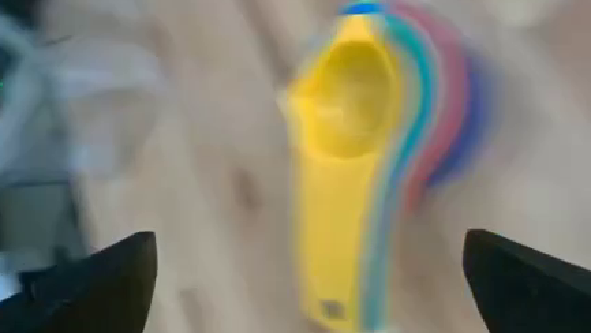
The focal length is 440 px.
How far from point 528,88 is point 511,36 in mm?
26

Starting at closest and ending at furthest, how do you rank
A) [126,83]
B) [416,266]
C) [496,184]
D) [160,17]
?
[496,184] < [416,266] < [160,17] < [126,83]

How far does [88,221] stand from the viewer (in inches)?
19.81

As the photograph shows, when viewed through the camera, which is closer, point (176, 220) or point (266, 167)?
point (266, 167)

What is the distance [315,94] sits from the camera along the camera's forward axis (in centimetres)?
19.7

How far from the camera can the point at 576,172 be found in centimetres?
19.3

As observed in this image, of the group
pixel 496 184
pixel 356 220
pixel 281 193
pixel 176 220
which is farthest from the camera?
pixel 176 220

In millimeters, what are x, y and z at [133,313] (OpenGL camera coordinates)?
(-34, -31, -90)

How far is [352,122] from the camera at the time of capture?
193 mm

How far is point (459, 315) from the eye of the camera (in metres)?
0.222

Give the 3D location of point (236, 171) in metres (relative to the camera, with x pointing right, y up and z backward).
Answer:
(-0.045, -0.004, -0.335)

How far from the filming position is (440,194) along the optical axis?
9.10 inches

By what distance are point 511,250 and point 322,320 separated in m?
0.126

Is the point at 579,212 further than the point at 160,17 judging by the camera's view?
No

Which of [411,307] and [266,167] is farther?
[266,167]

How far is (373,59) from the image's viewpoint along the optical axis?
0.606 ft

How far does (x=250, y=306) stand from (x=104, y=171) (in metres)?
0.261

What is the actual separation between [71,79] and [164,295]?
323 mm

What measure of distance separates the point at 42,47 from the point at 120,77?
23.9 centimetres

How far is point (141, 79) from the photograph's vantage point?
435 millimetres

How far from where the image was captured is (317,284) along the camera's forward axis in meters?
0.200

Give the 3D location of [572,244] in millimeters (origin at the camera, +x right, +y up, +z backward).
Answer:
(117, -33, -192)
